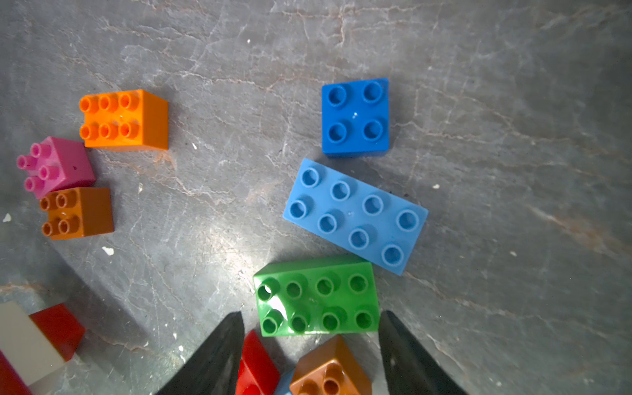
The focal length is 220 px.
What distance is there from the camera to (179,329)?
15.5cm

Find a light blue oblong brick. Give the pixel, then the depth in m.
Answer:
[355, 216], 0.105 m

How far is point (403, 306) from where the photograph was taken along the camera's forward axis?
12.1 centimetres

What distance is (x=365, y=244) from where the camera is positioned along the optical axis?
102 mm

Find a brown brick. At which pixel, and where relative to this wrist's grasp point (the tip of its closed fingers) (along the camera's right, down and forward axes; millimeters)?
(78, 212), offset (-156, -41, 53)

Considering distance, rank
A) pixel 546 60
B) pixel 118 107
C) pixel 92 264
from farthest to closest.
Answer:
pixel 92 264 → pixel 118 107 → pixel 546 60

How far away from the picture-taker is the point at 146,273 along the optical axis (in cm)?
16.1

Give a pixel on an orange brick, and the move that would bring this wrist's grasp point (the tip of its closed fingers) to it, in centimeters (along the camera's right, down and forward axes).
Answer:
[124, 119], offset (-11.6, -9.5, 4.3)

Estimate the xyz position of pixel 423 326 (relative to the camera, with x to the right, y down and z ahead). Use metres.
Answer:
(0.061, 0.065, 0.119)

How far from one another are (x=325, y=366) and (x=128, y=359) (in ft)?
0.518

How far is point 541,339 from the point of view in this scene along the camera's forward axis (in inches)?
4.23

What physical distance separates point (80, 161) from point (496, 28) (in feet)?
0.898

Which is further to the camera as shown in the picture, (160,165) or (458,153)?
(160,165)

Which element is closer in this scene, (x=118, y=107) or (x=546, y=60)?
(x=546, y=60)

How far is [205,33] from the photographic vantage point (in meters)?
0.146

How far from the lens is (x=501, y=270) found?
0.111 m

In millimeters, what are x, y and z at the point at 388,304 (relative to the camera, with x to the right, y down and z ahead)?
(44, 56, 123)

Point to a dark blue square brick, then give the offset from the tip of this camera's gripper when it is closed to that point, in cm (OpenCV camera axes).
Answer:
(355,116), offset (2.1, -8.7, 1.1)

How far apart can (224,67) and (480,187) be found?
0.163 meters

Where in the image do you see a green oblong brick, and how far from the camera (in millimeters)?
(318, 298), 111 millimeters

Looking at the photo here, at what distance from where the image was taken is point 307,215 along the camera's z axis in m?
0.112

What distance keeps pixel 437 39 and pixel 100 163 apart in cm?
23.8

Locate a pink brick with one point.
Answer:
(57, 166)
